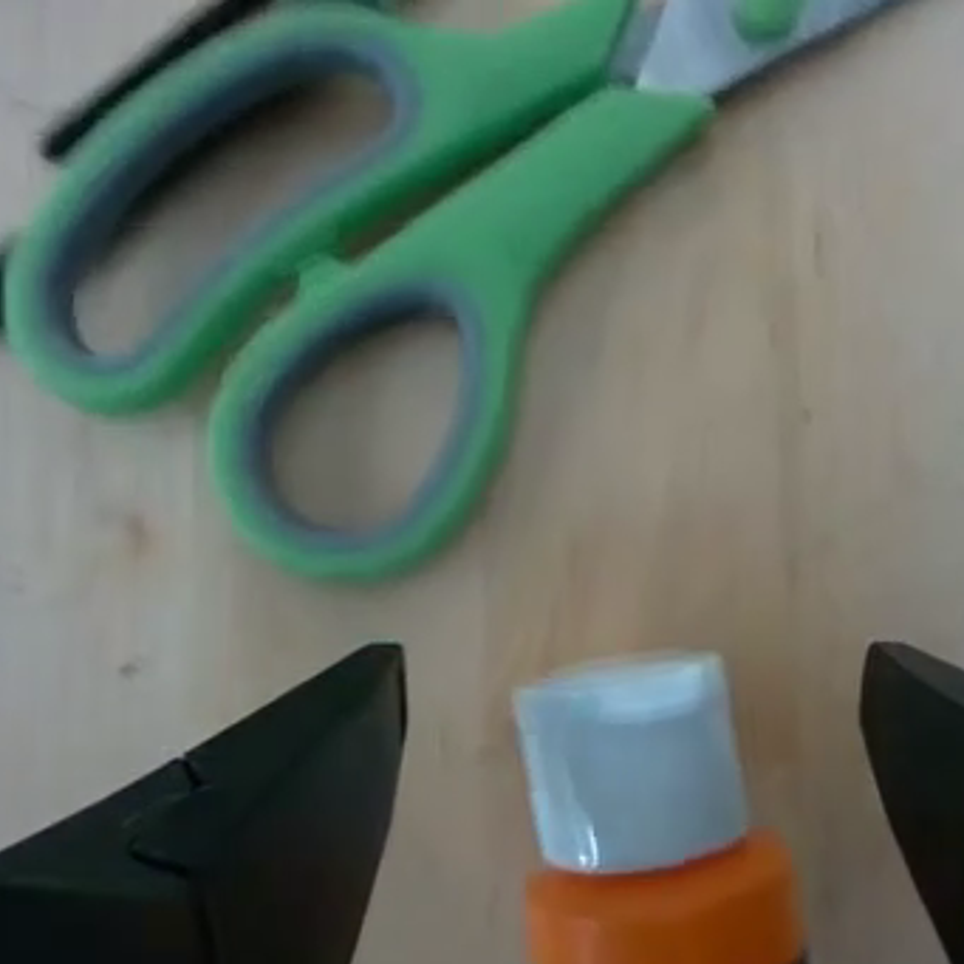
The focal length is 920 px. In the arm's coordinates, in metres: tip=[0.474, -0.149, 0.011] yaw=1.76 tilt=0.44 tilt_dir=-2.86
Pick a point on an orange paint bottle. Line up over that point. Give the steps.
Orange paint bottle: pixel (654, 866)
Where the gripper would land: (640, 676)
Error right in the image ~ 0.001 m
Error up in the image ~ -0.021 m
Image right, in the arm's axes = (cos(yaw), sin(yaw)) = (cos(1.76), sin(1.76)) = (-0.188, 0.982)
Image up, in the arm's axes = (-sin(yaw), cos(yaw)) = (-0.982, -0.188)
Move = error right * image right + error up * image up = 0.001 * (-0.188, 0.982) + (-0.021) * (-0.982, -0.188) = (0.020, 0.005) m
Target = tip + move = (0.474, -0.149) + (0.020, 0.005) = (0.494, -0.144) m
Distance to move = sqrt(0.020**2 + 0.005**2) = 0.021 m
Already lined up (within 0.02 m)? 0.021 >= 0.02, so no
